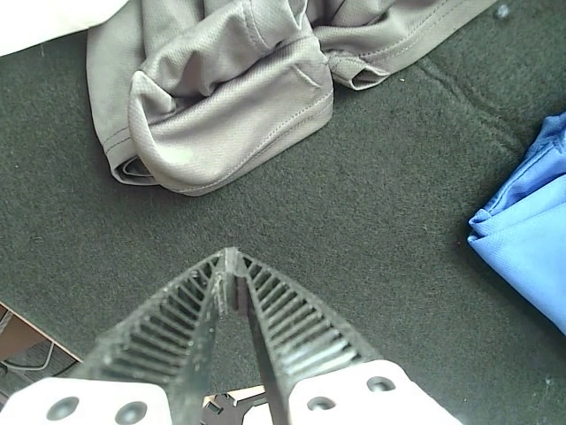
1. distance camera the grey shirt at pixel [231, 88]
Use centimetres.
20
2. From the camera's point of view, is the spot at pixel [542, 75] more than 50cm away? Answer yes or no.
no
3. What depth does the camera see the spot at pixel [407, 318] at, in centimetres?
26
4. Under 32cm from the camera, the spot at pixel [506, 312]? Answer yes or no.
yes
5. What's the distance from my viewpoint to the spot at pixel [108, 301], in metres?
0.27
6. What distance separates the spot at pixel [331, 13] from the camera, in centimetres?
21
